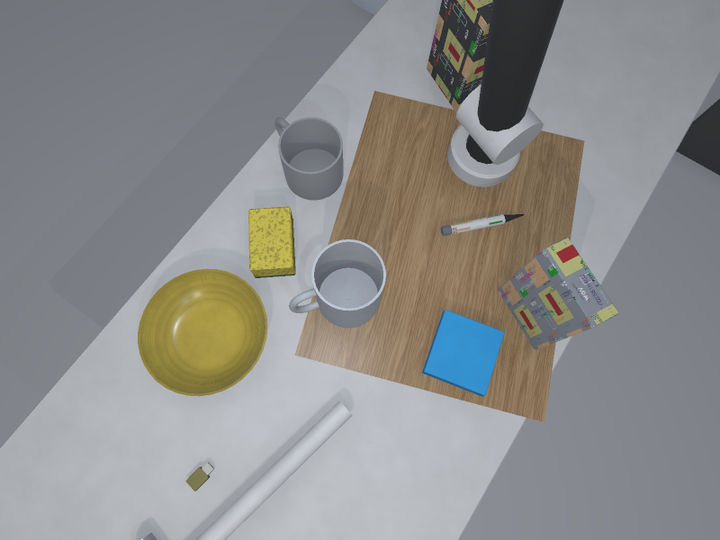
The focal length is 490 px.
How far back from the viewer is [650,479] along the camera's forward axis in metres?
1.516

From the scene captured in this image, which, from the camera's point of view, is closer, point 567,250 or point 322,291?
point 567,250

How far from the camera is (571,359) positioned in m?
1.620

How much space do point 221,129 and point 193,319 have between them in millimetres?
1345

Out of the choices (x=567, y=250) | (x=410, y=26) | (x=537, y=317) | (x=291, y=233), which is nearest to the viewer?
(x=567, y=250)

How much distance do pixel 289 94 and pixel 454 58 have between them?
1302 millimetres

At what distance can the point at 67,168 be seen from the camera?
1779 mm

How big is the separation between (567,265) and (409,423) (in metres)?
0.284

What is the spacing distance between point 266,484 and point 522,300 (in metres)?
0.396

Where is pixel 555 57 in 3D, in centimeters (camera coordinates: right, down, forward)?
(33.0, -35.9, 82.7)

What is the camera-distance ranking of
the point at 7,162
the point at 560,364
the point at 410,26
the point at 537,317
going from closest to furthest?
the point at 537,317
the point at 410,26
the point at 560,364
the point at 7,162

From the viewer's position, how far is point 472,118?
0.655m

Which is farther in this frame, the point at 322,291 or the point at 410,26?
the point at 410,26

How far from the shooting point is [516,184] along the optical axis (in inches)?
29.67

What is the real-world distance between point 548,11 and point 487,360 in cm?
41.3

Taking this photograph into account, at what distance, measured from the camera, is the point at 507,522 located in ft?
4.820

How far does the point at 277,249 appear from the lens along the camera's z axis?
66.9 centimetres

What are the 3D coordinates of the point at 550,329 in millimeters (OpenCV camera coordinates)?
(235, 74, 607)

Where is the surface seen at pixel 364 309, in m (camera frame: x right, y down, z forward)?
(0.005, 0.047, 0.586)

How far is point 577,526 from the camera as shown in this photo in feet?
4.827

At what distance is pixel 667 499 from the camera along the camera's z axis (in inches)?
59.06

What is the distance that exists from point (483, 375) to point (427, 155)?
0.344 m
